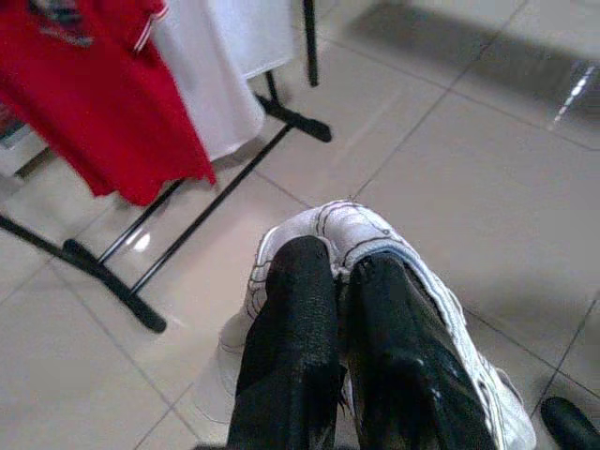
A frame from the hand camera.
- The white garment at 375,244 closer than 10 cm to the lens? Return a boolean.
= True
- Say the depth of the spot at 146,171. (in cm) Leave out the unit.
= 80.6
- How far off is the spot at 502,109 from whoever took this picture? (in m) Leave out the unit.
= 1.005
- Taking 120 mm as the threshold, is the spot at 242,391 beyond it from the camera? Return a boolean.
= False
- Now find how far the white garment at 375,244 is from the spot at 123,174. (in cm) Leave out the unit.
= 79.2
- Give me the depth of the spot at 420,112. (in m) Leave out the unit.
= 1.034
